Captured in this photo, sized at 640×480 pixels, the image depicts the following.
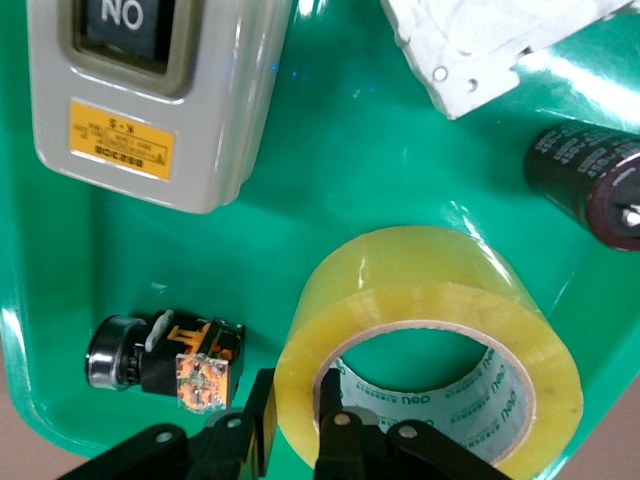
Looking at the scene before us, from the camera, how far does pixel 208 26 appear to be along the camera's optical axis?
0.096m

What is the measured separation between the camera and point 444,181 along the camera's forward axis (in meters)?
0.154

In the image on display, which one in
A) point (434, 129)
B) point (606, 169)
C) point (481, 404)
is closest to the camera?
point (606, 169)

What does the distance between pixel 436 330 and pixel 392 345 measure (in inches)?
0.90

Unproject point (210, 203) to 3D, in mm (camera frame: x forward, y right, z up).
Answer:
(120, -35, 13)

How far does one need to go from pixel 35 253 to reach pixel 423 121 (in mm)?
168

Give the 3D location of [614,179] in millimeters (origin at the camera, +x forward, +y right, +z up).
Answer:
(101, 76, 17)

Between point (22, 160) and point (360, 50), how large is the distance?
0.131m

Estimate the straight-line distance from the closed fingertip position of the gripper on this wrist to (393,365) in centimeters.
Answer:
5.6

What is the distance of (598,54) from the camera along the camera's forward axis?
13.0 cm

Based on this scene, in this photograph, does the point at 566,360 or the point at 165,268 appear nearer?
the point at 566,360

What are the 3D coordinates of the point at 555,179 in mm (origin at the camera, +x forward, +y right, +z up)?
(123, 74, 21)

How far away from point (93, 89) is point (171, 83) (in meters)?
0.022

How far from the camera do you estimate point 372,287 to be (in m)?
0.122

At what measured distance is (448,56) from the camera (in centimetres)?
10.6

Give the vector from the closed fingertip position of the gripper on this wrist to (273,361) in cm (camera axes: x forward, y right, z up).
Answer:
(4.0, -1.6, 0.0)

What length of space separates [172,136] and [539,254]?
148 millimetres

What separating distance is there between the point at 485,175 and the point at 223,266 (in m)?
0.122

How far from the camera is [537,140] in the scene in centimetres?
14.1

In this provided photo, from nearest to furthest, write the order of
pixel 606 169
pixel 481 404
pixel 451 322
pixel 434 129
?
pixel 606 169 < pixel 451 322 < pixel 434 129 < pixel 481 404

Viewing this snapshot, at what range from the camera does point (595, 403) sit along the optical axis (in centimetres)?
15.5

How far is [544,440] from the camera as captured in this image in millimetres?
138

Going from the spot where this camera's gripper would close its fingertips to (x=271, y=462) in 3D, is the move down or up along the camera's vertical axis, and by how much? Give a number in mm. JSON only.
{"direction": "down", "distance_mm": 61}

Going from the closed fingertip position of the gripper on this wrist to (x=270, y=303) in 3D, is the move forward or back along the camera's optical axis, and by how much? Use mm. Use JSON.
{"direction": "forward", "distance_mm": 25}

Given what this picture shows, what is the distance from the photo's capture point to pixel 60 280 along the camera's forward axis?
0.585ft

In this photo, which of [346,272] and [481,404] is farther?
[481,404]

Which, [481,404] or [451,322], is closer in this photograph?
[451,322]
